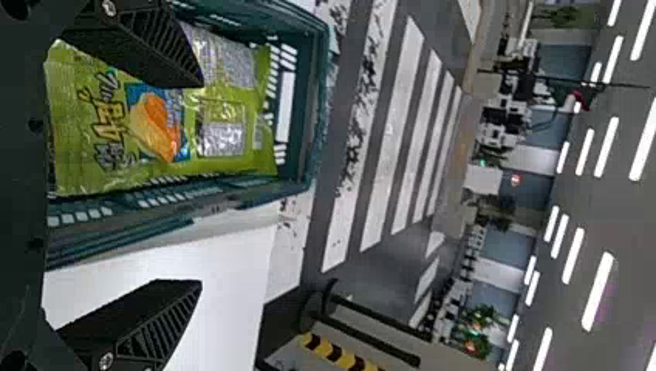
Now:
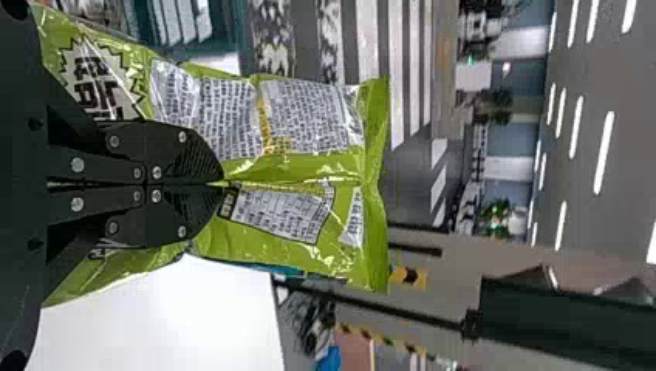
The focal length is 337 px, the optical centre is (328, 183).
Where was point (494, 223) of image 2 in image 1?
[474, 329]
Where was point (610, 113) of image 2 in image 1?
[608, 254]
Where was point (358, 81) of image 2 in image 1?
[376, 165]
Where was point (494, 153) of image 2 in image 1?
[487, 256]
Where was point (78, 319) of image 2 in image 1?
out of view
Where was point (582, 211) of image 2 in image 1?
[569, 342]
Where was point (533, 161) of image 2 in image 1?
[523, 273]
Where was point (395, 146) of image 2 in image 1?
[395, 230]
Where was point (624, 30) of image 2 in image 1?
[632, 178]
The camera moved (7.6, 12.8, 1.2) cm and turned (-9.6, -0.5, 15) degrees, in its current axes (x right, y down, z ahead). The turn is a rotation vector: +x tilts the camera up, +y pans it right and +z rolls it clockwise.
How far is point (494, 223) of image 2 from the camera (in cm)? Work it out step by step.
Same point in image 1: (474, 329)
Lens distortion: small
With the camera's turn undone = (474, 329) rotated by (9.6, 0.5, -15) degrees = (495, 227)
Disparity in y = 227 - 223 = 4 px, too small to triangulate
Depth by eye ≈ 1052.9 cm
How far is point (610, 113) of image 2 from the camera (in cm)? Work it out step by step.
Same point in image 1: (608, 254)
Lens distortion: small
With the camera's turn undone = (608, 254) rotated by (9.6, 0.5, -15) degrees = (614, 122)
Disparity in y = 122 - 113 = 9 px, too small to triangulate
Depth by eye ≈ 501.2 cm
